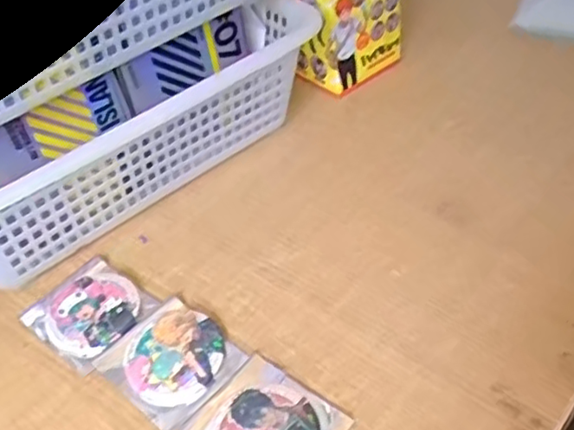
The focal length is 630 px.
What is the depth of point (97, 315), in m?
0.44
